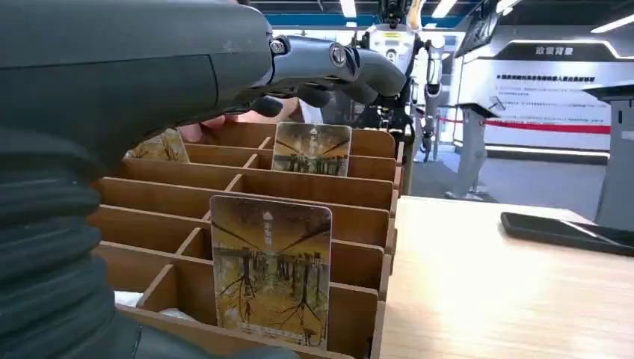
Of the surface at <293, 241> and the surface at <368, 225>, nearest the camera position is the surface at <293, 241>.
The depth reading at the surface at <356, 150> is 23 cm.
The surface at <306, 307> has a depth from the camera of 13 cm.
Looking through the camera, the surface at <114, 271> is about 16 cm away.
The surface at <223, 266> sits 14 cm from the camera.
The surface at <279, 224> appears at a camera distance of 13 cm.
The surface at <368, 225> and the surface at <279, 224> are 6 cm apart.
